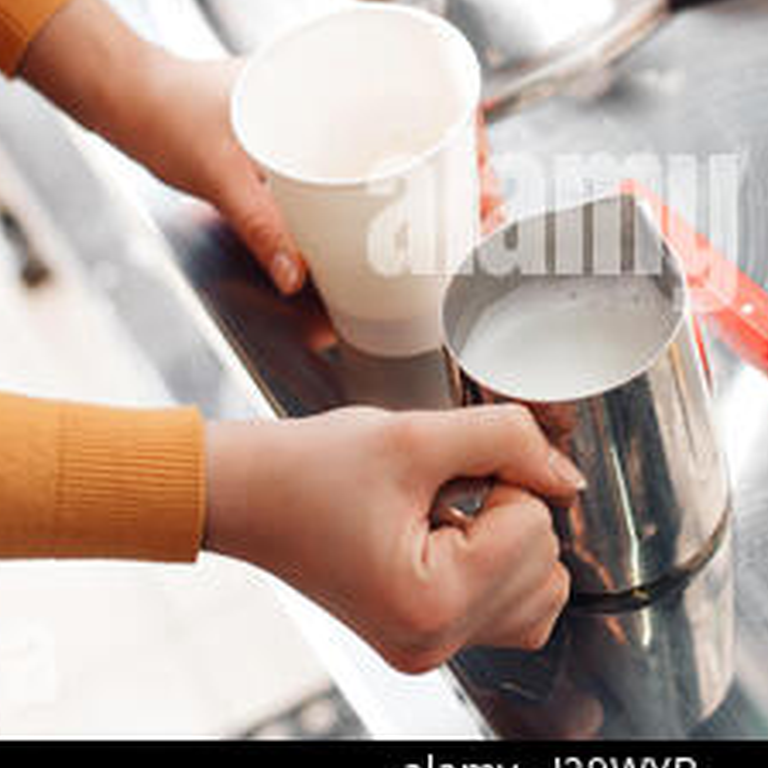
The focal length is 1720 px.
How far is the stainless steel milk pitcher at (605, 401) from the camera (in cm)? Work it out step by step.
Edge pixels: (535, 215), (643, 595)
Physical size ≈ 17.4 cm
Apparent size = sqrt((643 - 535)^2 + (595 - 215)^2) = 395 px
Depth = focal length * physical size / apparent size = 1720 * 17.4 / 395 = 75.8 cm
